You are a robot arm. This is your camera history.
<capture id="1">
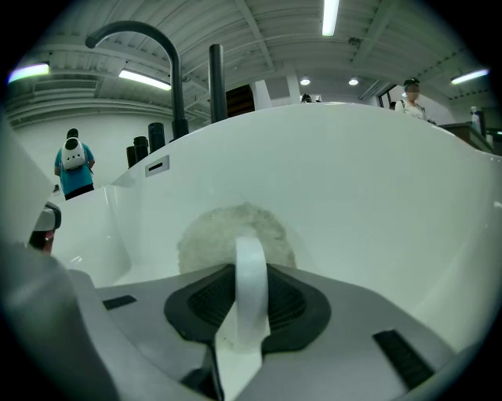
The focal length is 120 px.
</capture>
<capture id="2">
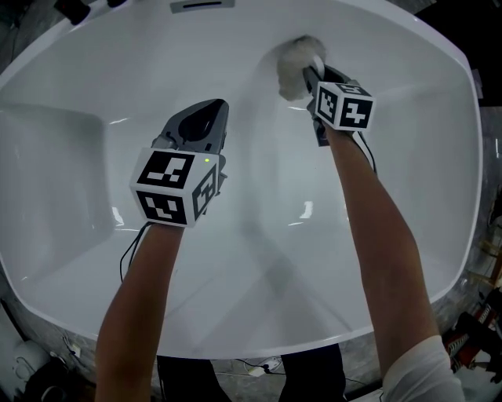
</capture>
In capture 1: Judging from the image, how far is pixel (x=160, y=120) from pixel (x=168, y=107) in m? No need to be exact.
0.5 metres
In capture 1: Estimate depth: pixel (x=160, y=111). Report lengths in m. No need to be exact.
2.2 metres
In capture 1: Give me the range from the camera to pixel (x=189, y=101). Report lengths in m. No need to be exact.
2.4 metres
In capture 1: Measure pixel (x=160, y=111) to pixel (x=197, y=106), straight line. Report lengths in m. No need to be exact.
1.1 metres
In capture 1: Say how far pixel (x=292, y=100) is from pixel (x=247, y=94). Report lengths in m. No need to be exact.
1.4 metres
